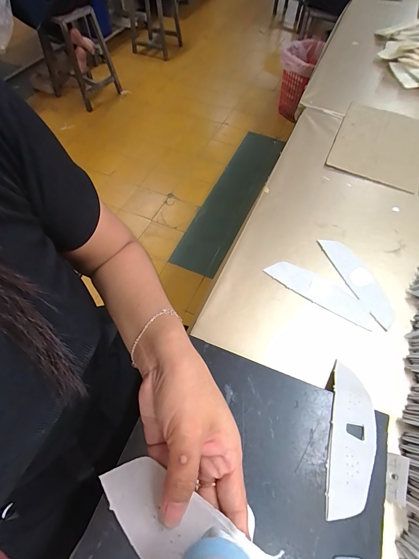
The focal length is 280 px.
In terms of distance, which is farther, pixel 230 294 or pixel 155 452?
pixel 230 294

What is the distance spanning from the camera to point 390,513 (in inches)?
13.13

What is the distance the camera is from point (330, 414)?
1.194 ft

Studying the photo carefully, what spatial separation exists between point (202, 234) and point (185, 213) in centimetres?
16.4

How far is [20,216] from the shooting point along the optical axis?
196 millimetres

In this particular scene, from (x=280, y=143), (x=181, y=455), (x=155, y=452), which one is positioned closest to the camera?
(x=181, y=455)

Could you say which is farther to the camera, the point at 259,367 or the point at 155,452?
the point at 259,367

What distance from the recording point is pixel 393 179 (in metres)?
0.626

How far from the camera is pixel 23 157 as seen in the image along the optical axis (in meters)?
0.188

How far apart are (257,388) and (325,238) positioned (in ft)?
1.053

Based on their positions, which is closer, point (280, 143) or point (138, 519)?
point (138, 519)

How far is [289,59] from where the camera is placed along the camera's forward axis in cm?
165.8

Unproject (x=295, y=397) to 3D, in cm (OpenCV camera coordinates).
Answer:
(11.5, 15.7, 37.4)

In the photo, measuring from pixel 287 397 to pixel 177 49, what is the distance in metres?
2.806

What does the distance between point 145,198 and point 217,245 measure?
53.6 centimetres

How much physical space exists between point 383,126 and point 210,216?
0.845 meters

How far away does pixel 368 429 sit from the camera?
357 millimetres

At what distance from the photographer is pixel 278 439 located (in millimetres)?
349

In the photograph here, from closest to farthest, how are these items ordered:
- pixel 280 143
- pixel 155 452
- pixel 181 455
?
pixel 181 455 → pixel 155 452 → pixel 280 143

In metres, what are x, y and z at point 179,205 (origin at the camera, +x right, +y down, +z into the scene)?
(-0.159, -0.398, 1.503)

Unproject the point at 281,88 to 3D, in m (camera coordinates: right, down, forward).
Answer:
(0.471, -1.255, 1.835)

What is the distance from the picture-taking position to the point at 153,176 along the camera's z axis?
173.2cm

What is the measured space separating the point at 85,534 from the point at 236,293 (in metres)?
0.354
